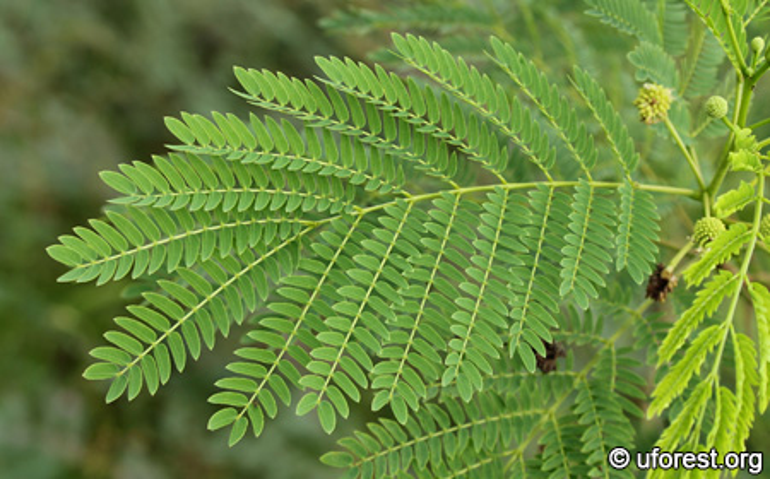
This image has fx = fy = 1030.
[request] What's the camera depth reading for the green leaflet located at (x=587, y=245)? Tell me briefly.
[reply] 10.8 inches.
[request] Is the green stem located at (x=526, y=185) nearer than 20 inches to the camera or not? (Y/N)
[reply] Y
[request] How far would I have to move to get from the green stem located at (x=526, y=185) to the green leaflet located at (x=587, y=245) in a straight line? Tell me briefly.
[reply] The distance is about 1.0 inches.
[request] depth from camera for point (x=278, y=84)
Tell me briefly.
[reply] About 10.6 inches.
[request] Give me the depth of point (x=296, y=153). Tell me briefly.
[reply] Estimated at 10.8 inches.
